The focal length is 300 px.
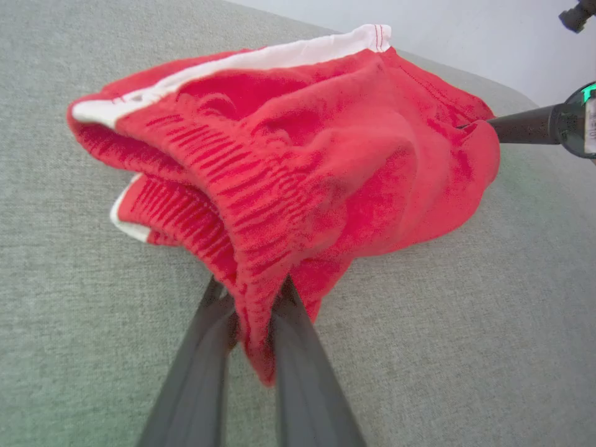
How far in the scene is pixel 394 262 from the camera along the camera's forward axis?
0.172 meters

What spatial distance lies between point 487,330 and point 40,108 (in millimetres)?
261

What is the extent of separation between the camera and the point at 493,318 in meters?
0.189

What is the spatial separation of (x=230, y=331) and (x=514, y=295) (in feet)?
0.682

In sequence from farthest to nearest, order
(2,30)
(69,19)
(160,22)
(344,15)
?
(344,15), (160,22), (69,19), (2,30)

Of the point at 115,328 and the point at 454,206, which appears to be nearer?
the point at 115,328

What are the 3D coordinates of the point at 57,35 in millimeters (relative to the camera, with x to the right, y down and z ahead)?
(-137, -109, 159)

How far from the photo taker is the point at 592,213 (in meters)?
0.341

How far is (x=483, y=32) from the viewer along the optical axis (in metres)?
0.575

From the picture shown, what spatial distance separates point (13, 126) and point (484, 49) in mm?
733

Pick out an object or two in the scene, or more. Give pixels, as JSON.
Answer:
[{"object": "elastic waistband", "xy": [238, 205]}]

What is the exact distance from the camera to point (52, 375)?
0.085m

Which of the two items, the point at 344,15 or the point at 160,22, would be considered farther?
the point at 344,15

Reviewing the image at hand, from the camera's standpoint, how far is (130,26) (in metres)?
0.191

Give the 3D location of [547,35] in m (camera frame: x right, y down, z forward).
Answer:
(0.470, -0.354, 0.615)

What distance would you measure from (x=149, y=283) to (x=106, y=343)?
25 mm

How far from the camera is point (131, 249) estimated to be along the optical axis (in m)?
0.113

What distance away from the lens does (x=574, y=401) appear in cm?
19.4
